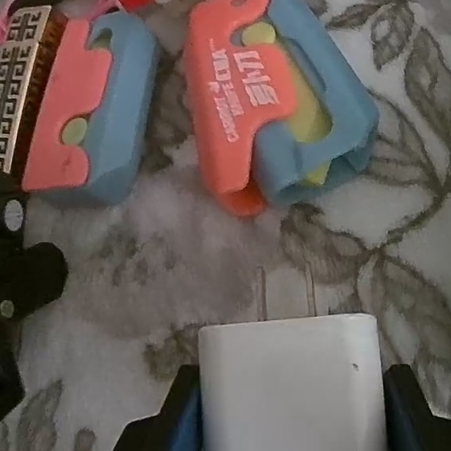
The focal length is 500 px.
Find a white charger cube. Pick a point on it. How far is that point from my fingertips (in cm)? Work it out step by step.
Where the fingertips would meet: at (293, 384), depth ≈ 12.9 cm
White charger cube: at (291, 394), depth ≈ 9.8 cm
Ahead = object depth - fingertip depth = 9.8 - 12.9 = -3.1 cm
Right of the fingertips ≈ -0.1 cm
Down from the fingertips ≈ -0.7 cm
Straight-line distance = √(ahead² + right² + down²) = √((-3.1)² + (-0.1)² + (-0.7)²) = 3.2 cm
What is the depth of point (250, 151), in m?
0.126
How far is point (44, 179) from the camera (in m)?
0.141
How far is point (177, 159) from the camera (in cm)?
15.3
